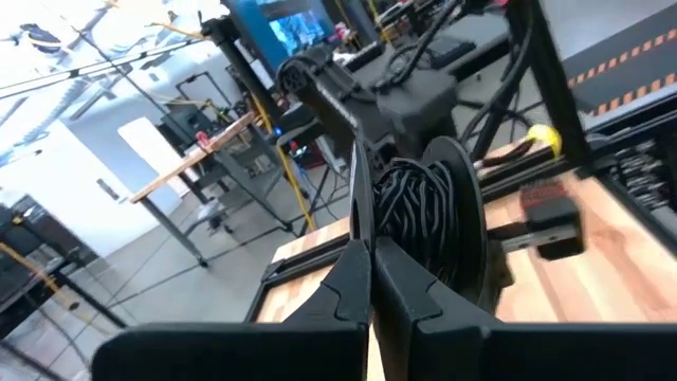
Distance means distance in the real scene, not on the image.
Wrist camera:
**Question:** What is the distance between pixel (199,301) and pixel (296,73), measured point to point? Tell me briefly.
**Answer:** Around 9.7 feet.

**Question:** Find the distance between pixel (611,38) and the camera. Tell me briefly.
**Answer:** It's 8.3 feet away.

**Question:** distance camera pixel (603,95)
Tell me briefly.
**Answer:** 6.6 feet, roughly.

**Question:** Estimate depth: pixel (199,301). Tell me briefly.
**Answer:** 9.8 feet, roughly.

**Question:** Camera distance of pixel (407,98)? Tell me briefly.
**Answer:** It's roughly 1.0 feet from the lens.

**Question:** how far away is pixel (407,98) from pixel (603,95)
Tell me briefly.
**Answer:** 7.7 feet

